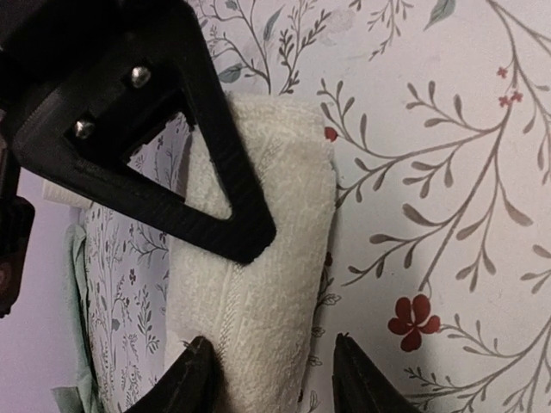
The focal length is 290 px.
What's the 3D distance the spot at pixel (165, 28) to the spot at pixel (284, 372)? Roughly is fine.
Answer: about 12 cm
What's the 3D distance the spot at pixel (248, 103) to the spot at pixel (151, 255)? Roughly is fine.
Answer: about 17 cm
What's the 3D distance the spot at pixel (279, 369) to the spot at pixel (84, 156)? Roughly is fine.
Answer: about 9 cm
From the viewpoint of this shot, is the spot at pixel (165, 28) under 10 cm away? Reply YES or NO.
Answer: YES
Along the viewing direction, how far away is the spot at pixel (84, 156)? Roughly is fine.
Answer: about 7 cm
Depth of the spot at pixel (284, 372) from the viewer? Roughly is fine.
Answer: about 9 cm
